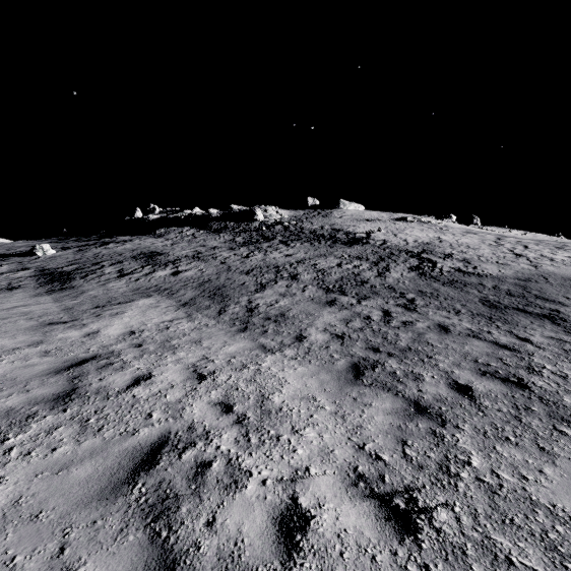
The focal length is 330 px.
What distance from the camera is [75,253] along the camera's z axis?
29.3 metres

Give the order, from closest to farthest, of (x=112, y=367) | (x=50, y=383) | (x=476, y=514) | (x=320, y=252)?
(x=476, y=514), (x=50, y=383), (x=112, y=367), (x=320, y=252)

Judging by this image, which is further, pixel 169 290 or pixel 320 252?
pixel 320 252

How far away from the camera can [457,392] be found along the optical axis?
18.5ft

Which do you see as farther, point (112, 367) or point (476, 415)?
point (112, 367)

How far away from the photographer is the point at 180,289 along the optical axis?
50.6 feet

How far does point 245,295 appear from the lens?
13799 mm

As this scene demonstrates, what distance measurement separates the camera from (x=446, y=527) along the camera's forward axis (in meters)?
3.03

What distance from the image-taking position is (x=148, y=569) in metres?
2.61

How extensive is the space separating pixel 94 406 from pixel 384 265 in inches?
664

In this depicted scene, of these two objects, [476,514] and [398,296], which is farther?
[398,296]

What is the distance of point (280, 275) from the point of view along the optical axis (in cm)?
1716

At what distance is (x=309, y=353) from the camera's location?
777 centimetres

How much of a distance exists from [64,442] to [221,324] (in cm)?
644

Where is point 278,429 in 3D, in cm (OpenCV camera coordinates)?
(-9, 202, 456)

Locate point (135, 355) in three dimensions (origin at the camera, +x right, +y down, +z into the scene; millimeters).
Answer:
(-3413, 1585, 7423)

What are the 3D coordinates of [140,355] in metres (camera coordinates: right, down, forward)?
(-3.30, 1.59, 7.43)

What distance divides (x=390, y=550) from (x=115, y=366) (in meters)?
5.92

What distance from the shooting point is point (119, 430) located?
4.45 m

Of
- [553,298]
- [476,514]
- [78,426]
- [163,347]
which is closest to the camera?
[476,514]

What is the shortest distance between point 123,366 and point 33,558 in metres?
4.23

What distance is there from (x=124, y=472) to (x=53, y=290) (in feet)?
51.9

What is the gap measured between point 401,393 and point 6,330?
1065cm
